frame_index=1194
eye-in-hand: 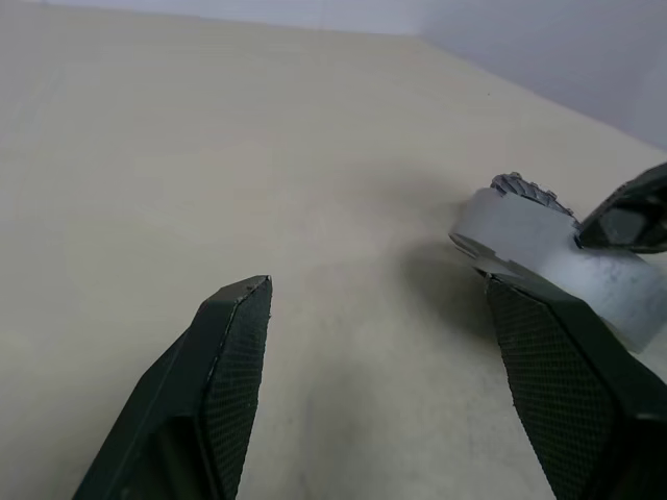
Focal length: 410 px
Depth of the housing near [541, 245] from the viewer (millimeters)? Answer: 157 millimeters.
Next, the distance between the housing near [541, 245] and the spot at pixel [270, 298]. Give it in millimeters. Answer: 111 millimeters.
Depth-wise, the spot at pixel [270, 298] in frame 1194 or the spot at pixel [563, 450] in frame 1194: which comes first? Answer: The spot at pixel [563, 450] in frame 1194.
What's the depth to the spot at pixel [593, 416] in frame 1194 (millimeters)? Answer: 62 millimeters.
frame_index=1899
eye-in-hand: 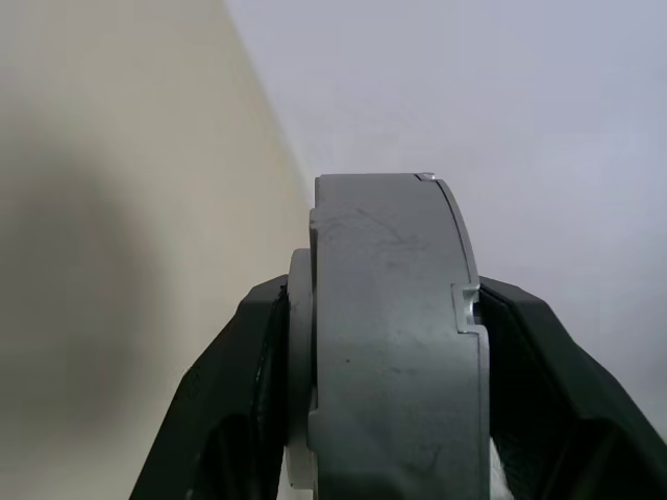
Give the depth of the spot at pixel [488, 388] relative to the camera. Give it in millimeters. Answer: 65 millimeters.
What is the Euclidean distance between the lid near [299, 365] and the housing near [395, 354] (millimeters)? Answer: 18 millimeters.
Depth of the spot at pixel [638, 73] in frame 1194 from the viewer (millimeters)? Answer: 903 millimeters.
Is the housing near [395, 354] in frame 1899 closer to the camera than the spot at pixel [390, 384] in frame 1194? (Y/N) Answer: Y.
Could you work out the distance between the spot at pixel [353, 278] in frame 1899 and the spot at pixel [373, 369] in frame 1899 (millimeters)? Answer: 16 millimeters.
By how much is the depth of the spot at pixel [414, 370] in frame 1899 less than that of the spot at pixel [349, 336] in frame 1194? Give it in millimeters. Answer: 111 millimeters.
